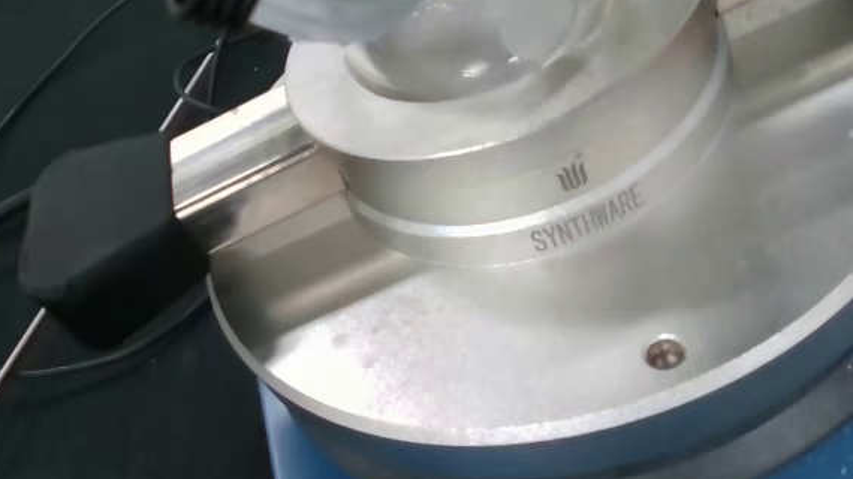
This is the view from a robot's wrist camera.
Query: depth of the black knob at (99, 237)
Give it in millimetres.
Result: about 166 mm
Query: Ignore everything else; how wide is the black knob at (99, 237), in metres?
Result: about 0.032 m
